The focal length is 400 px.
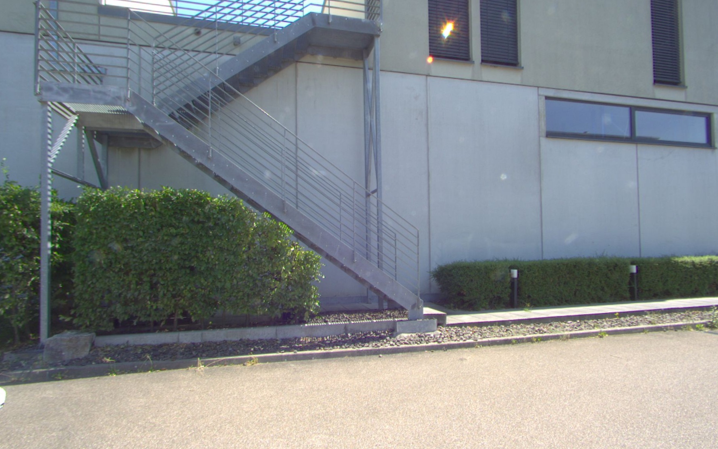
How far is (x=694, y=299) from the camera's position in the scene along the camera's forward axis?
28.4 ft

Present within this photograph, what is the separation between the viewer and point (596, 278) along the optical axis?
816 centimetres

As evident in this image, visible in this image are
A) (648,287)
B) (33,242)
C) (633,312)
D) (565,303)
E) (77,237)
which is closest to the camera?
(33,242)

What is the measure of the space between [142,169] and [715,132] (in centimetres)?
1425

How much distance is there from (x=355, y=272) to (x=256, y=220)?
1.62m

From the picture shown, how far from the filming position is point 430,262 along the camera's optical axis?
861 centimetres

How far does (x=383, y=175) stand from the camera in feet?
25.2

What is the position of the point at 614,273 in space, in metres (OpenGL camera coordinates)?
(5.32, -0.98, -8.27)

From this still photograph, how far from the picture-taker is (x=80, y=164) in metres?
7.07

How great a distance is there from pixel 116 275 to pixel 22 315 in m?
2.24

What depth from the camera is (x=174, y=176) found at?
7433mm

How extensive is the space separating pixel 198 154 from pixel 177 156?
2412 millimetres

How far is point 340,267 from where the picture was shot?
684 cm

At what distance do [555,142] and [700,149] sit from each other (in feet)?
15.0

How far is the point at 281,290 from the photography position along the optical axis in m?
5.52

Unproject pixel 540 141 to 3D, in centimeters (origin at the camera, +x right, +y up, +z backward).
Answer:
(429, 188, -948)

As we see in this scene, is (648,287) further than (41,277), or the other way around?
(648,287)

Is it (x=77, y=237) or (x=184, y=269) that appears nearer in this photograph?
(x=184, y=269)

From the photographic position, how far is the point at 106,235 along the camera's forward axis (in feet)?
16.4

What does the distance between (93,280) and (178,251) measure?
3.56 ft

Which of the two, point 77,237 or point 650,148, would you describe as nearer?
point 77,237

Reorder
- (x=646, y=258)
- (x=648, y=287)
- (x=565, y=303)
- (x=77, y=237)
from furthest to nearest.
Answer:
(x=646, y=258) > (x=648, y=287) > (x=565, y=303) > (x=77, y=237)

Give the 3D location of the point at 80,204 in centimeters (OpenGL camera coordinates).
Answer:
(-430, 29, -609)
